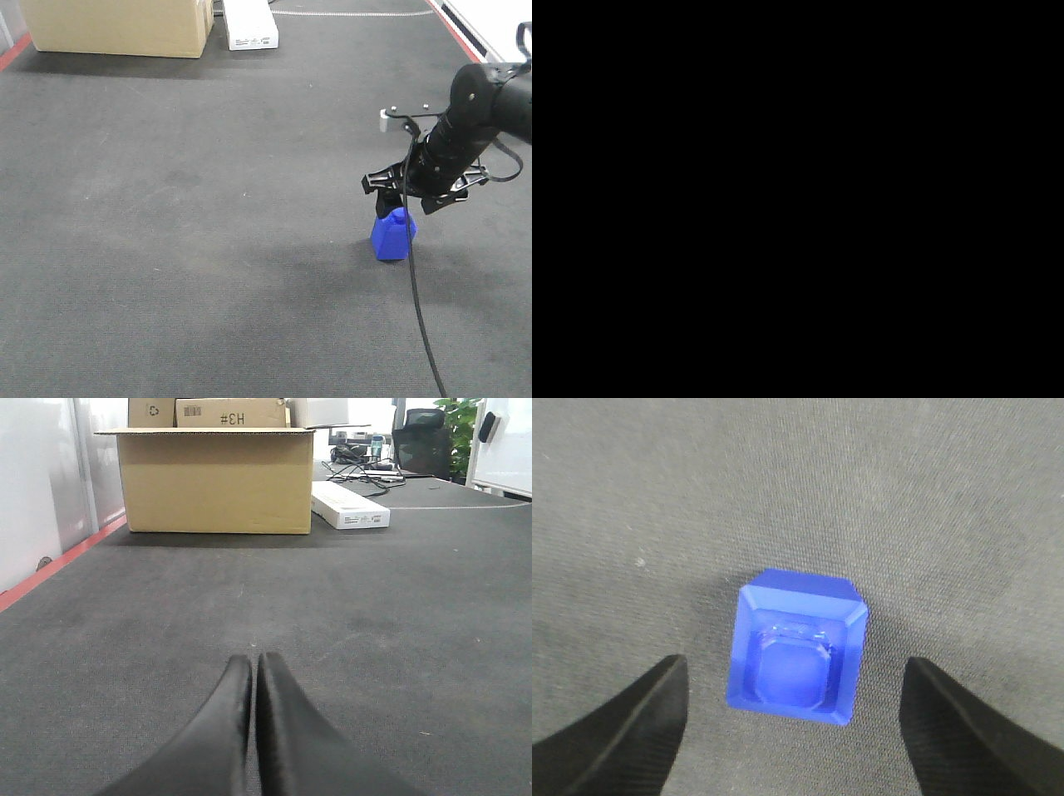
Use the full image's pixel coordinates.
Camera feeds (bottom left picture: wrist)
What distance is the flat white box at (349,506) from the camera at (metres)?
1.105 m
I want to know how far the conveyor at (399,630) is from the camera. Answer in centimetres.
53.0 cm
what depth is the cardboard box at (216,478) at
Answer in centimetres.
96.7 cm
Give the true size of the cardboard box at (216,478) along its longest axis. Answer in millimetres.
417 mm
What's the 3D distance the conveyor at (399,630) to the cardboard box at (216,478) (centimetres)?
60.2 cm
